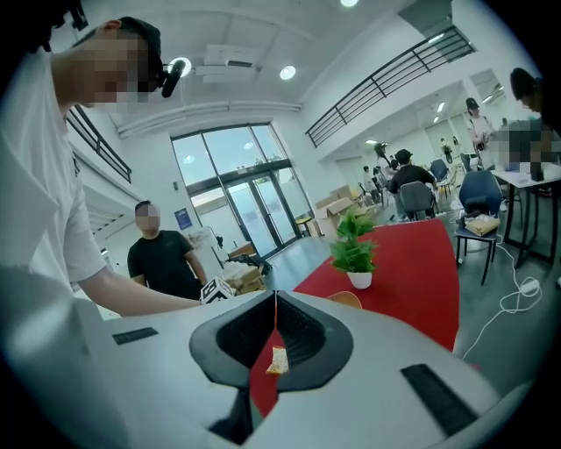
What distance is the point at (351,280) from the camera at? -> ~0.48 m
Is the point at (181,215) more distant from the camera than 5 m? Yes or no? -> no
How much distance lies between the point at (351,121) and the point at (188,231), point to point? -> ~5.49 m
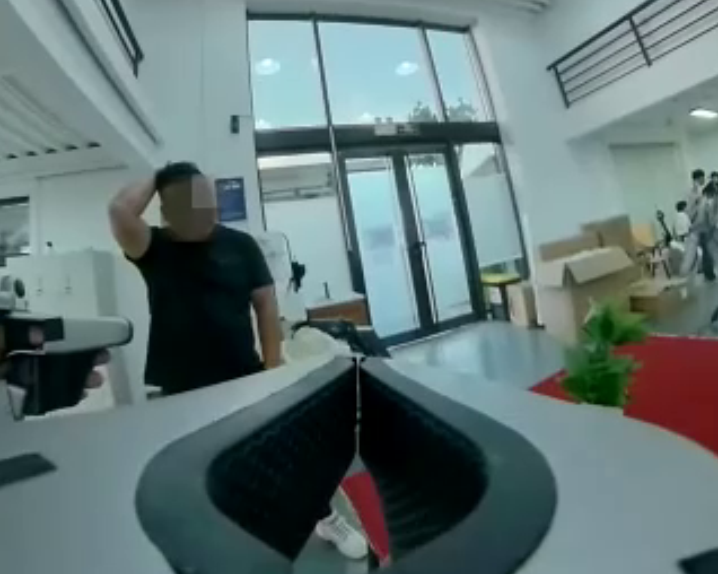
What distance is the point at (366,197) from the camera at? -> ~3.93 m
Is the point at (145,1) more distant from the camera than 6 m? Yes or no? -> no
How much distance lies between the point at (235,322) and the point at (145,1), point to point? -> ~4.19 m
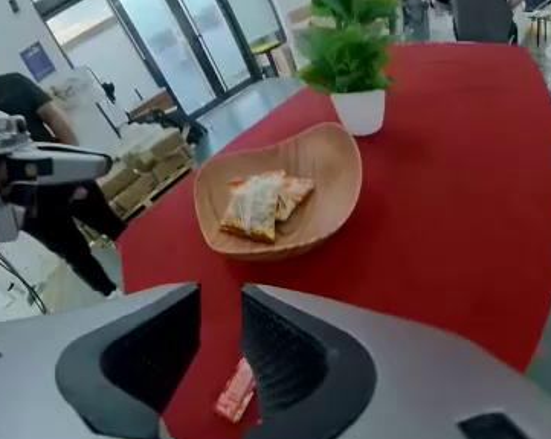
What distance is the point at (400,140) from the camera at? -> ~0.39 m
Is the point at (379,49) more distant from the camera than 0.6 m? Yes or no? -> no
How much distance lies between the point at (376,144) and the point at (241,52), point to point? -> ~3.83 m
